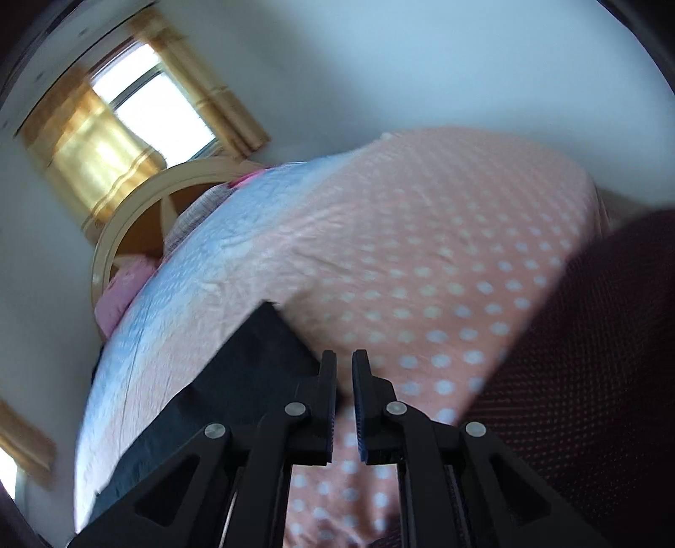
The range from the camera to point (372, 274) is 244 millimeters.
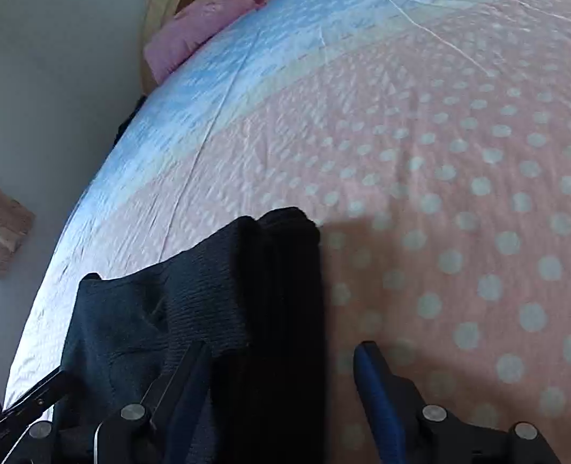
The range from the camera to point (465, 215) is 123 millimeters.
